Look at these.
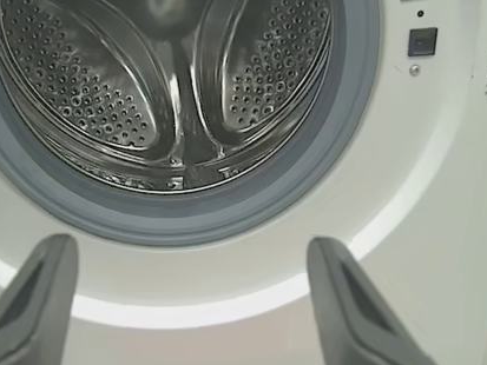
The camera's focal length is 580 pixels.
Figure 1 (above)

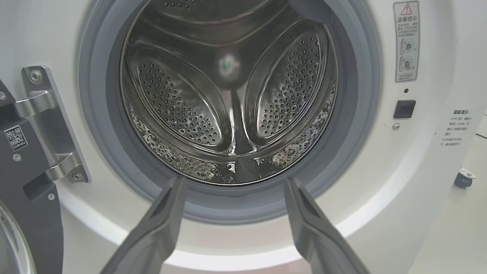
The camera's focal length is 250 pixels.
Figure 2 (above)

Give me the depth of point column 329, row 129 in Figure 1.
The camera sees point column 329, row 129 in Figure 1 at a depth of 49.0 cm.
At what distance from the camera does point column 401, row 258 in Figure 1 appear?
The distance between the camera and point column 401, row 258 in Figure 1 comes out to 54.2 cm.
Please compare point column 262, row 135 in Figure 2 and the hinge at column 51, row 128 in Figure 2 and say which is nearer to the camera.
Of the two, point column 262, row 135 in Figure 2 and the hinge at column 51, row 128 in Figure 2, the one nearest the camera is the hinge at column 51, row 128 in Figure 2.
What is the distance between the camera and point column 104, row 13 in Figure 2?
Seen from the camera, point column 104, row 13 in Figure 2 lies at a depth of 23.9 cm.
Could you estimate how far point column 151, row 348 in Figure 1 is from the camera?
Looking through the camera, point column 151, row 348 in Figure 1 is about 57.2 cm away.
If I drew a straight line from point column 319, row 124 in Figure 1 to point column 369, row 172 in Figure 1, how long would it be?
The estimated distance from point column 369, row 172 in Figure 1 to point column 319, row 124 in Figure 1 is 6.3 cm.
